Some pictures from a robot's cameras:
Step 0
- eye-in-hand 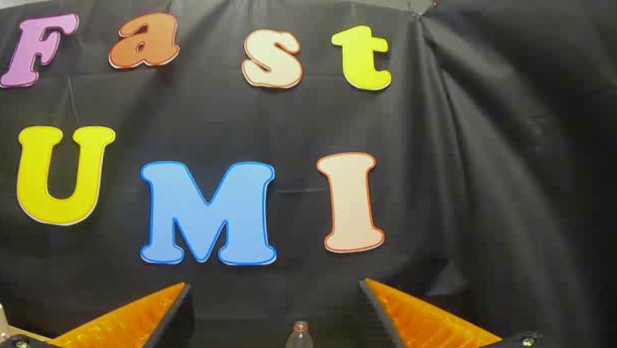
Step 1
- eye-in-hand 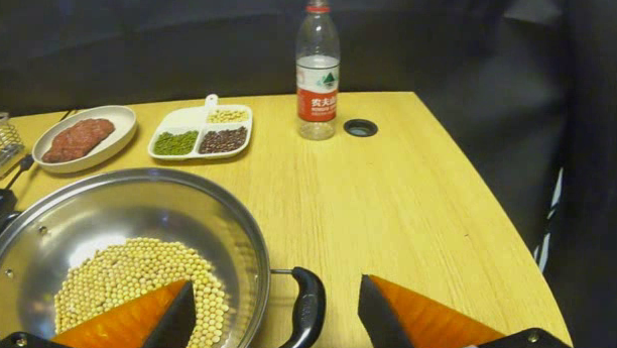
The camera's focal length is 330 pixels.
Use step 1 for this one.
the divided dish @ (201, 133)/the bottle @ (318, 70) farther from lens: The divided dish
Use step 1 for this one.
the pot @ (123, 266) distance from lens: 11 in
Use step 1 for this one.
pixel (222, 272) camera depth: 10 in
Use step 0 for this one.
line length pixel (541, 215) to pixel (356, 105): 24 in
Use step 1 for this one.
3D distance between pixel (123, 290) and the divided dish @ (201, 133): 12 in
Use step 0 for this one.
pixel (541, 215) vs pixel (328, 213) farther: Pixel (328, 213)
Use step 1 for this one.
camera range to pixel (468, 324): 4 in
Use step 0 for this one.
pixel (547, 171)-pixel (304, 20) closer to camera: Pixel (547, 171)
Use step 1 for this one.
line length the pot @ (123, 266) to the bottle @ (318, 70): 14 in
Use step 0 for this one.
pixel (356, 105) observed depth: 36 in
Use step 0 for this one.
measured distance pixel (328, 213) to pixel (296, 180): 5 in
